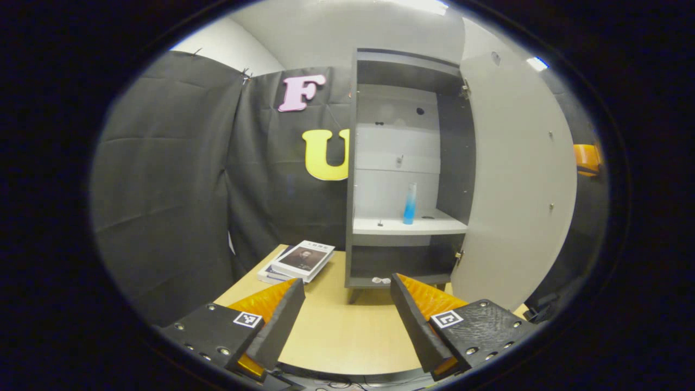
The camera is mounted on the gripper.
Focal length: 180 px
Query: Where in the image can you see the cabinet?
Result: 405,169
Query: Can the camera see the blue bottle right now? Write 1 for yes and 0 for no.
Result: 1
